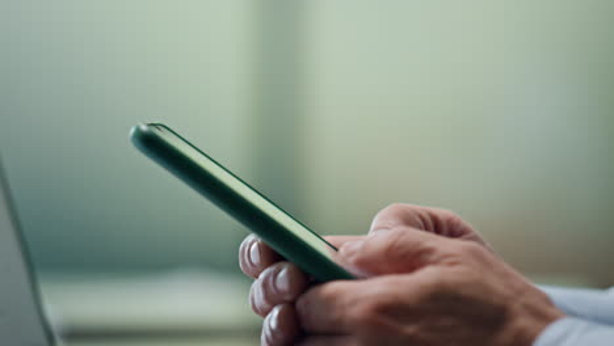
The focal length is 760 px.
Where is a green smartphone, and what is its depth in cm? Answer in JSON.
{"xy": [240, 199], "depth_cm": 37.6}
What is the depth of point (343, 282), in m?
0.416
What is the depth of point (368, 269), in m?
0.437
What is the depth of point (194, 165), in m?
0.368
